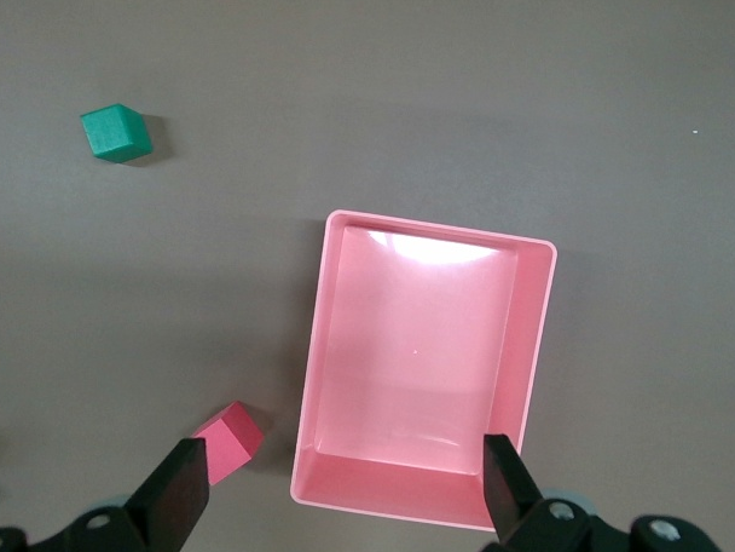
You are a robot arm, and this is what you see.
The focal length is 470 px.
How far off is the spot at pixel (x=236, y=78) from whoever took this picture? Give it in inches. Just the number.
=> 22.3
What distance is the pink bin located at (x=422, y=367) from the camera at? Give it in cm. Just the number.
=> 59.0
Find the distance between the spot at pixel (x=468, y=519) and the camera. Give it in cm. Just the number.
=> 51.2
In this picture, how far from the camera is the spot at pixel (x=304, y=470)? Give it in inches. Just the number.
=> 21.4
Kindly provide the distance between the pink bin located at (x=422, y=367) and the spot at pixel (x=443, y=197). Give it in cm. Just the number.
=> 21.3
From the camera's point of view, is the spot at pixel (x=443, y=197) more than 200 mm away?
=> Yes
